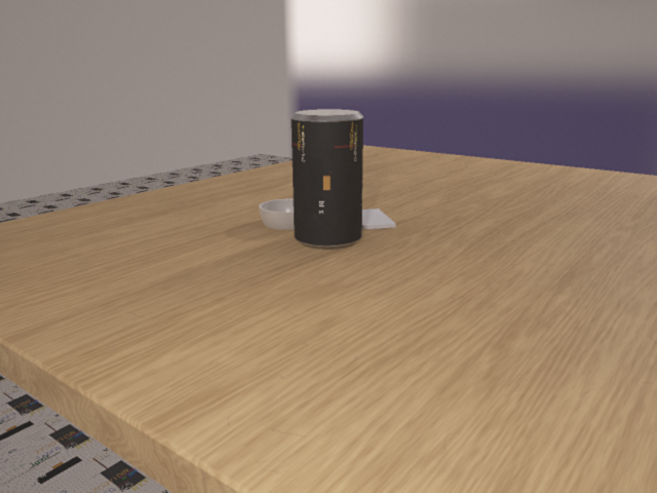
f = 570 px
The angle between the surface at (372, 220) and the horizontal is 1 degree.
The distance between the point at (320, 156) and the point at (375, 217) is 14 cm.
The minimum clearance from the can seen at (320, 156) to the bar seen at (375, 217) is 2 cm.
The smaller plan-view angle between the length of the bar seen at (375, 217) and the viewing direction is 12 degrees.
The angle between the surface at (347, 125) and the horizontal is 89 degrees.
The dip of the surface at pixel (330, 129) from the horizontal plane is 90 degrees.
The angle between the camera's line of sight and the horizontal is 18 degrees.
